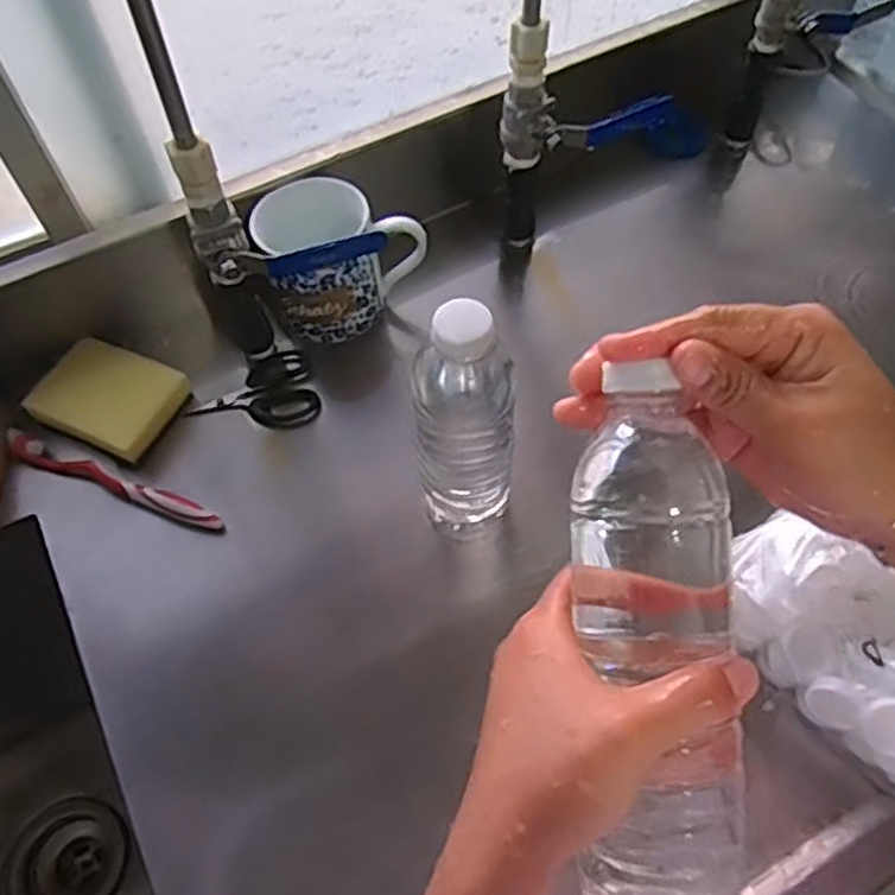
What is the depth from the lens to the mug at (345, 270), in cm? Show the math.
Edge pixels: (256, 203), (386, 304)
True span across the view ≈ 13.0 cm
Span in the image = √((386 − 256)² + (304 − 203)²) = 165 px
Focal length ≈ 800 px
Distance from the camera = focal length × true span / span in the image = 800 × 13.0 / 165 = 63.0 cm
